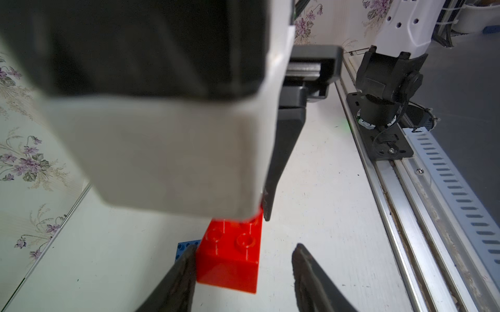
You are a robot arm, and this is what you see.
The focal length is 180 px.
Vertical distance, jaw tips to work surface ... 22 cm
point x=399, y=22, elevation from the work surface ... 19 cm
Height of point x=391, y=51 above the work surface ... 16 cm
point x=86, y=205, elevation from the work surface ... 0 cm
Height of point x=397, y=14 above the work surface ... 20 cm
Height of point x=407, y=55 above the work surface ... 15 cm
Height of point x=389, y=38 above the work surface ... 17 cm
